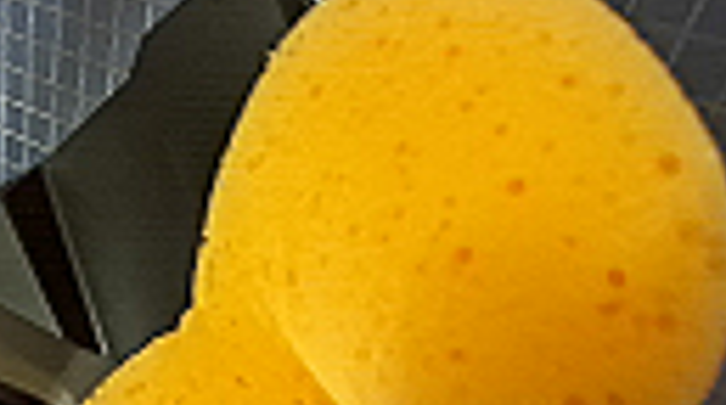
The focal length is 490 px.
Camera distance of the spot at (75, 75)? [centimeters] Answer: 68.7
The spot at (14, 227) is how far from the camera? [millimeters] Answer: 405
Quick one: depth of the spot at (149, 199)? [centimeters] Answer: 38.0
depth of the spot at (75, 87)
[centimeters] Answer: 69.3
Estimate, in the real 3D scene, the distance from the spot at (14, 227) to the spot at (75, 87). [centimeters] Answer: 36.3
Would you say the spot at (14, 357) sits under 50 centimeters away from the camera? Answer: yes
